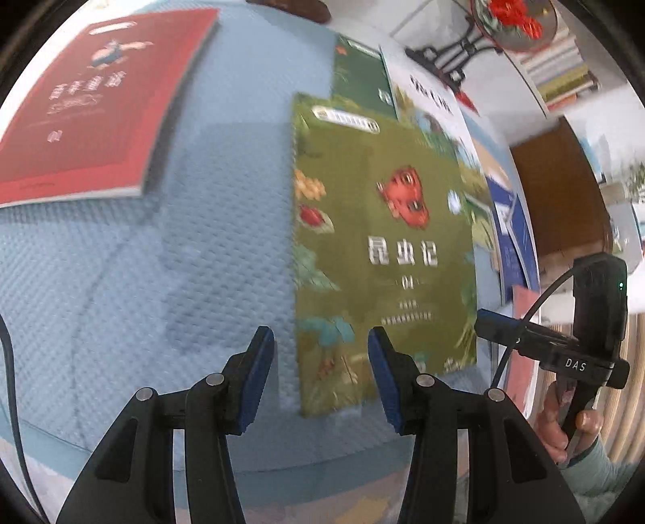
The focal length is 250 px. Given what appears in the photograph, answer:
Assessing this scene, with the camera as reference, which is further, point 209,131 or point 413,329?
point 413,329

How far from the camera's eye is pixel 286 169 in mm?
143

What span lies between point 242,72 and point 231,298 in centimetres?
16.5

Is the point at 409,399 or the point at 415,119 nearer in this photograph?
the point at 409,399

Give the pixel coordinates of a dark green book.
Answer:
(363, 81)

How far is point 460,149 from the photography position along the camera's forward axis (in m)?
0.247

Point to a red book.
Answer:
[96,100]

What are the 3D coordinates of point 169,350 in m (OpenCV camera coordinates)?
(-0.075, 0.041, 0.102)

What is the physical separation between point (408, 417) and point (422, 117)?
0.893ft

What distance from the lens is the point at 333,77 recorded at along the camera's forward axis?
18.2 centimetres

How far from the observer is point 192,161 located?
118 millimetres

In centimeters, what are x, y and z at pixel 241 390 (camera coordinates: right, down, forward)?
(-2.6, 4.0, 7.2)

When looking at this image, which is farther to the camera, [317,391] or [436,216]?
[436,216]

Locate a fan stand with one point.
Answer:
(463, 53)

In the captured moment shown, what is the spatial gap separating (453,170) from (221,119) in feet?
0.705

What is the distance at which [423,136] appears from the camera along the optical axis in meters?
0.200

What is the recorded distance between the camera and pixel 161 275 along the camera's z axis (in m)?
0.106

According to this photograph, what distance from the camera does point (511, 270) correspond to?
274mm

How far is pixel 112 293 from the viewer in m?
0.092

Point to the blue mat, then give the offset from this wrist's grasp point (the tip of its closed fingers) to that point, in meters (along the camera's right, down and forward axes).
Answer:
(181, 262), offset (-0.070, -0.038, -0.018)

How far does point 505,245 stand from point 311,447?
0.334 metres
